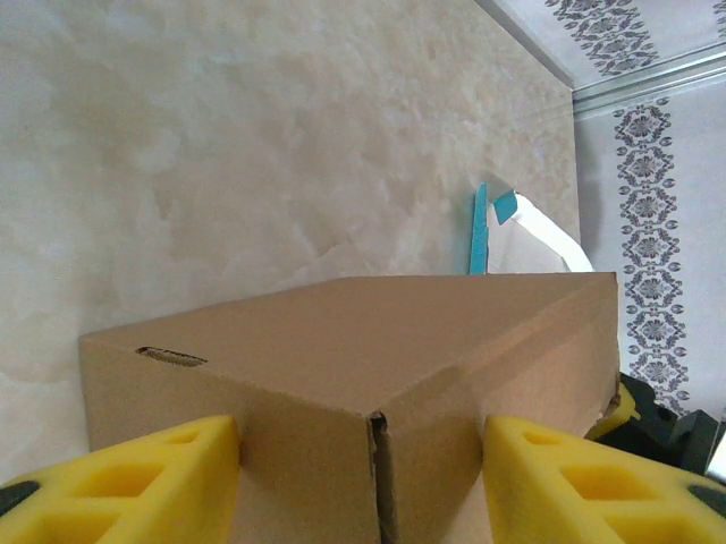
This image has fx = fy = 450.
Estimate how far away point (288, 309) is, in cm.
18.3
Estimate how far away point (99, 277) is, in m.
0.18
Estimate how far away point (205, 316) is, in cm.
18.7
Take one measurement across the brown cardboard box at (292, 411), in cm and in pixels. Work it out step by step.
Actual size ~ 19.8 cm
Endpoints: (87, 415), (606, 407)
Size in the image = sqrt((606 - 87)**2 + (415 - 407)**2) = 519 px
